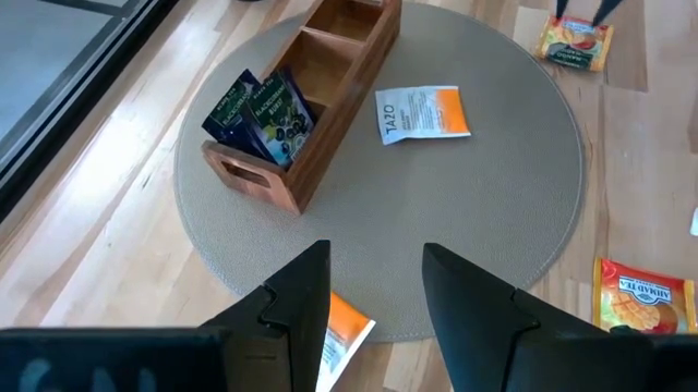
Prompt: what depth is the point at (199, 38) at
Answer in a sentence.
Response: The camera sees the point at (199, 38) at a depth of 41.6 cm.

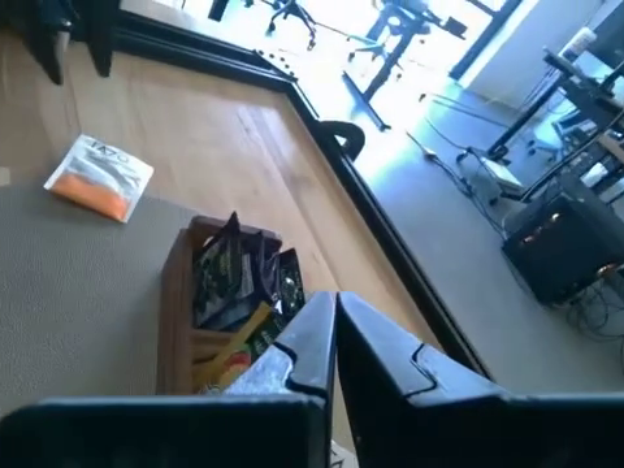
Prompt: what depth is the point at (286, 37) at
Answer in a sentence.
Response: The camera sees the point at (286, 37) at a depth of 334.3 cm.

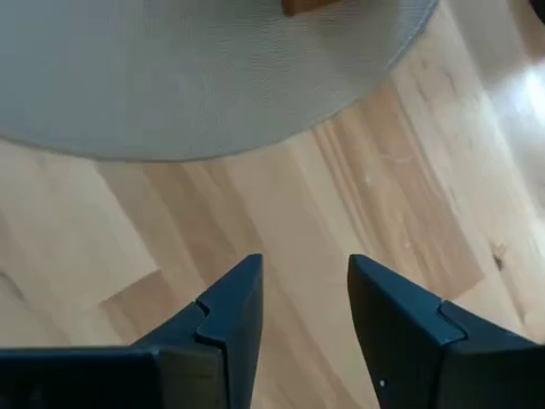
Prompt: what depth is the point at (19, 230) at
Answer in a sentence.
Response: The camera sees the point at (19, 230) at a depth of 16.5 cm.

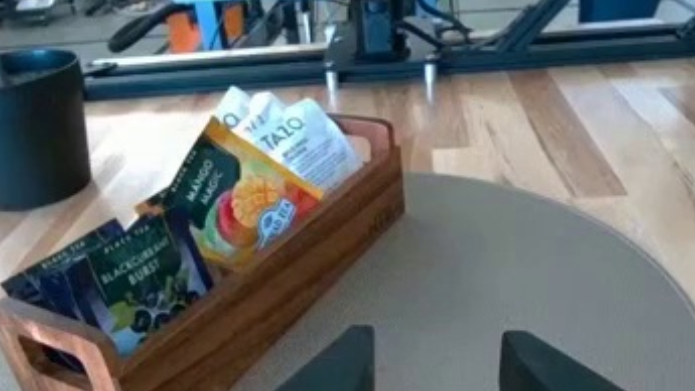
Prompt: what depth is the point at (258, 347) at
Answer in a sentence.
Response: The camera sees the point at (258, 347) at a depth of 33.1 cm.

